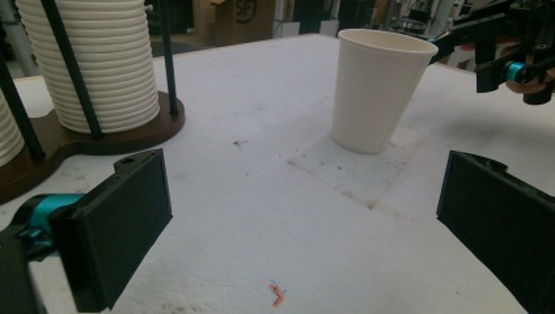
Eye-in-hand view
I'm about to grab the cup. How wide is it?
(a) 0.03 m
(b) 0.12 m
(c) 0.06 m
c
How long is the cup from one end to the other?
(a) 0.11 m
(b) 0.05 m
a
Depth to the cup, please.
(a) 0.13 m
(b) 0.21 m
b
